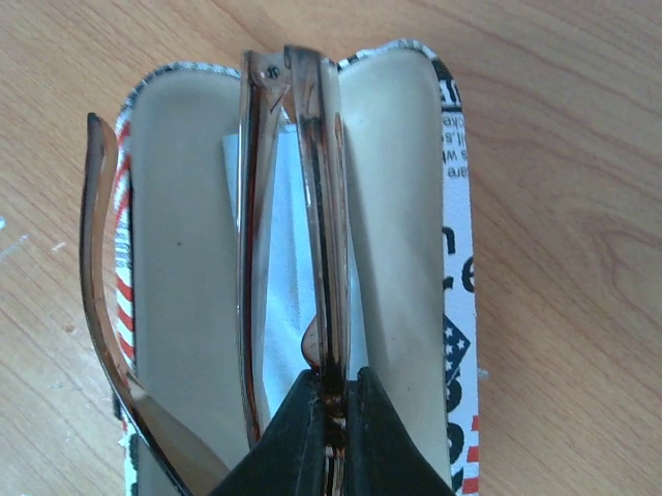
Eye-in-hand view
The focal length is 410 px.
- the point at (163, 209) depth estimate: 4.3 in.
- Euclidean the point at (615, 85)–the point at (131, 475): 7.4 in.
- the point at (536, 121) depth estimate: 5.3 in.
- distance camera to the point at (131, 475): 4.2 in.
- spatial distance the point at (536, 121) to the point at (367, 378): 4.2 in.
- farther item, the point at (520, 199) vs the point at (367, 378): The point at (520, 199).
